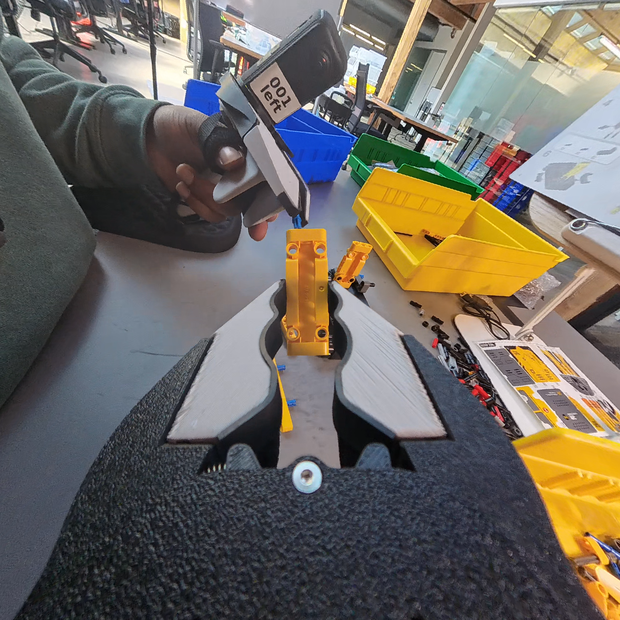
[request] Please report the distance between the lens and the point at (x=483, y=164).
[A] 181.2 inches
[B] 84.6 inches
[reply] [A] 181.2 inches
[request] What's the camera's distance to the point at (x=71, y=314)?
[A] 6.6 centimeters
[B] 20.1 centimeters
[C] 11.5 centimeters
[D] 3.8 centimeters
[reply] [B] 20.1 centimeters
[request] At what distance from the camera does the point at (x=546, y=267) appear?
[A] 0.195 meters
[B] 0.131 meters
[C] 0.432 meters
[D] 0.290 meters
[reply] [C] 0.432 meters
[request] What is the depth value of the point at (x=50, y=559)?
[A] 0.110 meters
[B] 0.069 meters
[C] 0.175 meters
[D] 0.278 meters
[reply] [A] 0.110 meters
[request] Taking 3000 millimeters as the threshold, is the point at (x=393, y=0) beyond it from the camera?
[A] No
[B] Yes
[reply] [B] Yes
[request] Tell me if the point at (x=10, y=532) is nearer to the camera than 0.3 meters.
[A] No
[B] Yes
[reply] [B] Yes
